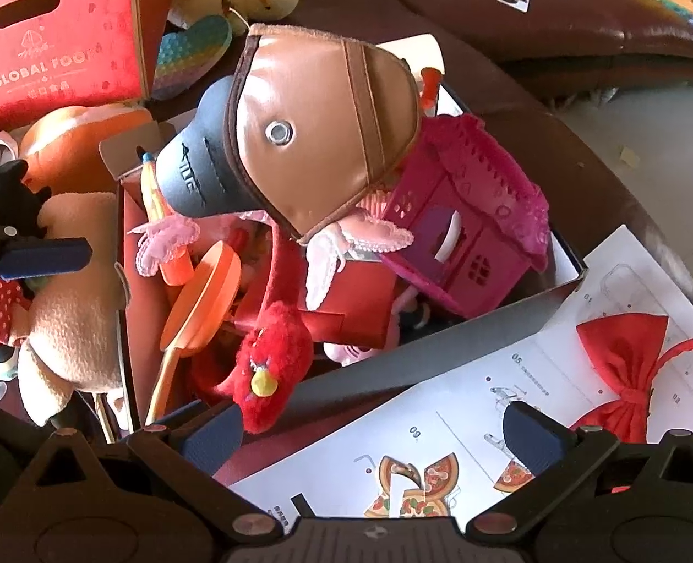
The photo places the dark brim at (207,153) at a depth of 21 centimetres.
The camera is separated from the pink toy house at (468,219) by 26 centimetres.
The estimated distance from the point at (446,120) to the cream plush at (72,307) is 30 centimetres.
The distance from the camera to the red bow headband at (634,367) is 28 centimetres.
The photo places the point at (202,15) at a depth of 61 centimetres.
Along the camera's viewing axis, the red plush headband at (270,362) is 18 centimetres out.
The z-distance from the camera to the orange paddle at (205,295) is 24 centimetres.
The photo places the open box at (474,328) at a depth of 24 centimetres.
